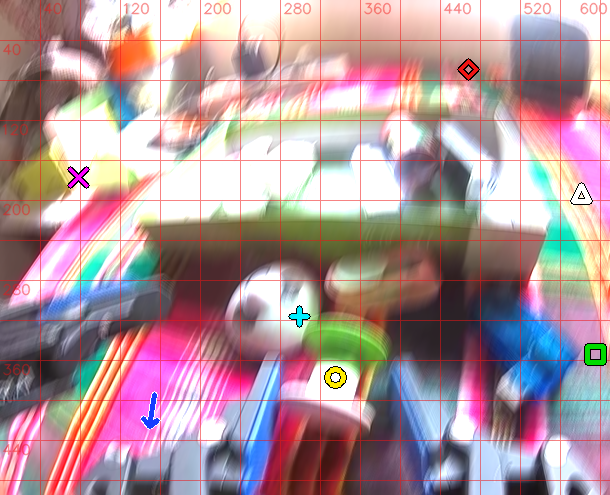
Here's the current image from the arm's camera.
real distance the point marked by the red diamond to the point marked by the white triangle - 0.38 m.
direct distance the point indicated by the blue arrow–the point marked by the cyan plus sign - 0.09 m.
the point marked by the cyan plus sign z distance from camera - 0.14 m.
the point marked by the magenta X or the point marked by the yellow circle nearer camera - The point marked by the yellow circle.
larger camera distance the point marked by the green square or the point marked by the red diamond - The point marked by the red diamond.
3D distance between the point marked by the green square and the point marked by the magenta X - 0.64 m.
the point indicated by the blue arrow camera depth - 0.13 m.
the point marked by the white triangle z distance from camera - 0.17 m.
